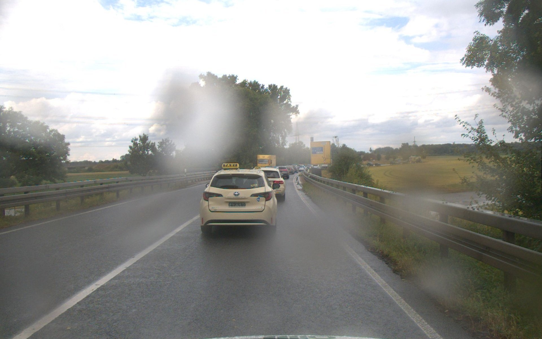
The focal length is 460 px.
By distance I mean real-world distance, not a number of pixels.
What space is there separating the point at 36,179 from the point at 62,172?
306cm

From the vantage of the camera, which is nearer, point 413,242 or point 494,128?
point 413,242

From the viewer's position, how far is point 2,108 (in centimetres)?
4836

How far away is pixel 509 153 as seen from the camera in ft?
30.7

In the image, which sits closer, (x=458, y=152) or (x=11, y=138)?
(x=458, y=152)

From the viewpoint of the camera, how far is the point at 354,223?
38.7 feet

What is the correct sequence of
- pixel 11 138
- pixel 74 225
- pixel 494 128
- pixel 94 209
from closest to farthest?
1. pixel 494 128
2. pixel 74 225
3. pixel 94 209
4. pixel 11 138

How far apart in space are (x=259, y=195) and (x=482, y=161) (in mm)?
4374

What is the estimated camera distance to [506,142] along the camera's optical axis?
30.7 ft

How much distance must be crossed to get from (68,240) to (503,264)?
832cm

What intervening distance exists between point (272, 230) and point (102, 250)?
11.3ft

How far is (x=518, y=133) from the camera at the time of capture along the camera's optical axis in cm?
796

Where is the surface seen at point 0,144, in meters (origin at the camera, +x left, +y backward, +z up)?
(27.11, -44.89, 2.11)

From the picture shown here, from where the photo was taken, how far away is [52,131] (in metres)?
52.1

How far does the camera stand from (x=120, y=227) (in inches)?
454

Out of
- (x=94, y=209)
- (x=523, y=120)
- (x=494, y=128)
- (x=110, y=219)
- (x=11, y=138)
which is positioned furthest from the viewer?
(x=11, y=138)

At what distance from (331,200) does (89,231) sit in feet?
31.8

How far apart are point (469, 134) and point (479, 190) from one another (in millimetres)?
1290

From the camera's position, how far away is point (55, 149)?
48573 millimetres

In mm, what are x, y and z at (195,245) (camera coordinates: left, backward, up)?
(1655, -9432, -1552)

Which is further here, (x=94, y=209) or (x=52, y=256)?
(x=94, y=209)

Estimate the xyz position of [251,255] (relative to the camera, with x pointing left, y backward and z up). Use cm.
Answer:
(42, -785, -145)

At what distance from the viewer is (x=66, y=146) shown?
49.6 metres
